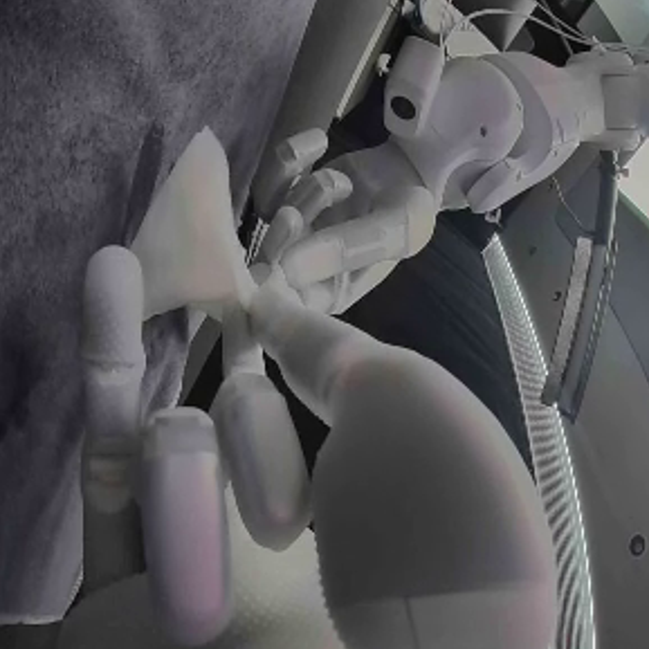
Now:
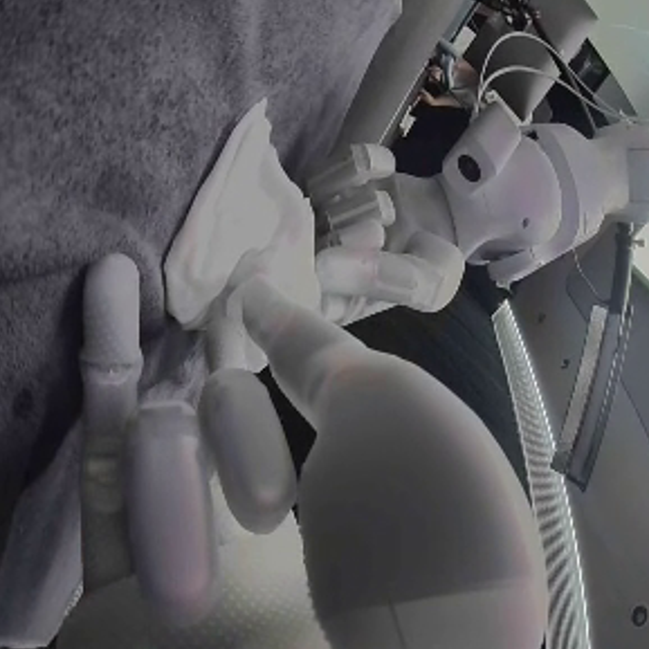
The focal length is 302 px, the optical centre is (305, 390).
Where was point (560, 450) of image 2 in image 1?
[549, 383]
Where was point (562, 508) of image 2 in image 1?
[560, 446]
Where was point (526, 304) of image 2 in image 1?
[516, 238]
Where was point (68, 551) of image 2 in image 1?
[67, 530]
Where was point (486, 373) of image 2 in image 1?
[478, 310]
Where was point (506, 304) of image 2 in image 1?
[496, 238]
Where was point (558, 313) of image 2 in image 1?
[548, 246]
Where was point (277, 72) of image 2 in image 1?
[192, 67]
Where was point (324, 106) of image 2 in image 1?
[261, 72]
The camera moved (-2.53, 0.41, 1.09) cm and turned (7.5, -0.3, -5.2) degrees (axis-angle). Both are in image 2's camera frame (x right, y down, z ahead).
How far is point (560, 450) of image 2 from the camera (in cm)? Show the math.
In image 1: (549, 383)
Lens distortion: too large to triangulate
Depth: about 57.4 cm
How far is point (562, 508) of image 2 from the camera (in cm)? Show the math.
In image 1: (560, 446)
Lens distortion: too large to triangulate
Depth: about 107.6 cm
